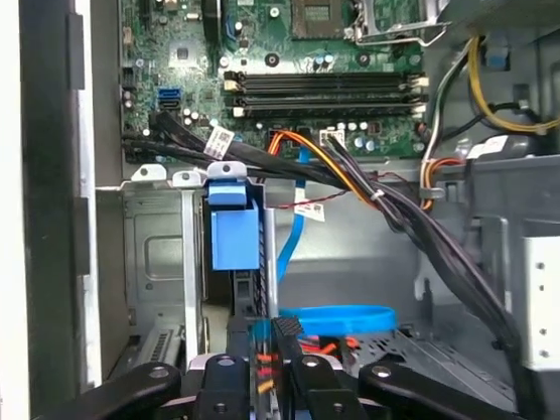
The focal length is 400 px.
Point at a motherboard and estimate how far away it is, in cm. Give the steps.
Position in the image: (243, 27)
Edges: (122, 47), (421, 47)
Size in pixels = 421 - 122 = 299 px
True size ≈ 24.2 cm
Depth = focal length × true size / size in pixels = 400 × 24.2 / 299 = 32.4 cm
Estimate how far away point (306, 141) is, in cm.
27.7
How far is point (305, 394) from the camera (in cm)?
9.8
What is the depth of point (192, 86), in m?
0.32
